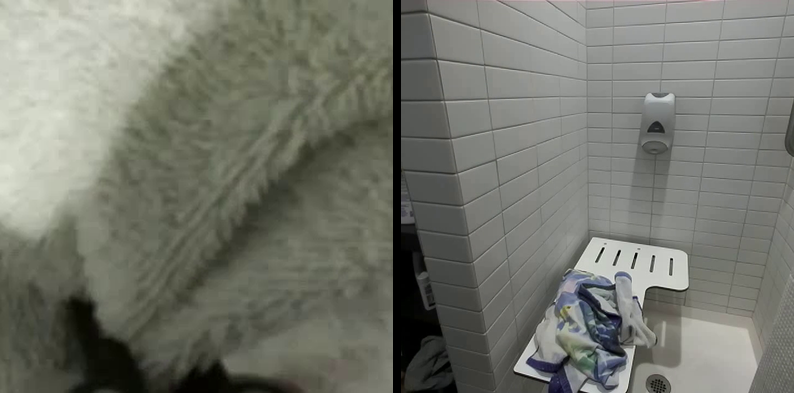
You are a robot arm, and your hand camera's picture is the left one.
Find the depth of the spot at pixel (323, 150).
~0.145 m.

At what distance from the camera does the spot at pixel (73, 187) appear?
~0.150 m.

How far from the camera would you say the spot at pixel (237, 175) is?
~0.141 m.

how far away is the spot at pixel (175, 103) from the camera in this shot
~0.144 m.

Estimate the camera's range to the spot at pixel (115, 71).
~0.146 m.

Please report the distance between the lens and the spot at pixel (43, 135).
~0.149 m.

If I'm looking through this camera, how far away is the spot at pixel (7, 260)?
~0.156 m.

